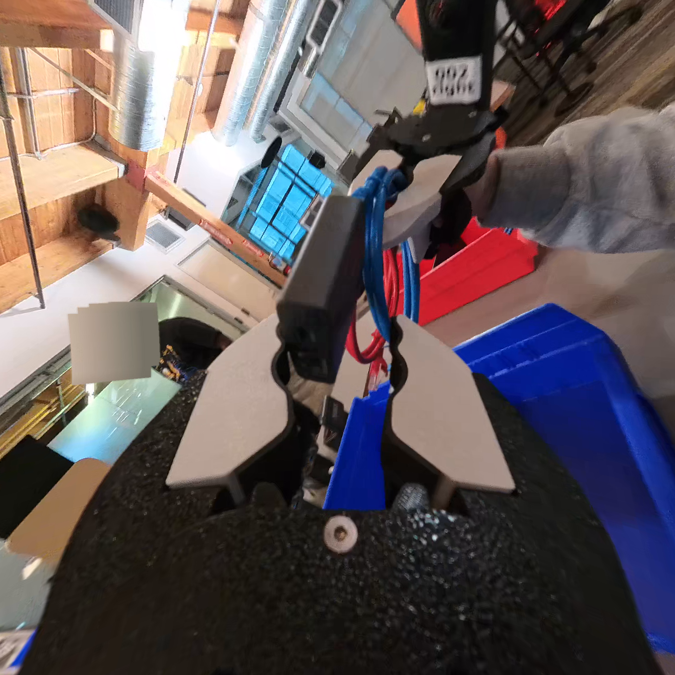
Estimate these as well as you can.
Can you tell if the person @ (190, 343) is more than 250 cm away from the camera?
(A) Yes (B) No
B
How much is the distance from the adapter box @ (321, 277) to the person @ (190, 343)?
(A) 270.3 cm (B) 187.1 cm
B
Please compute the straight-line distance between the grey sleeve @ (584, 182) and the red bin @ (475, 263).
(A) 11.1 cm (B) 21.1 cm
B
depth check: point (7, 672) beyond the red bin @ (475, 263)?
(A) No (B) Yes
B
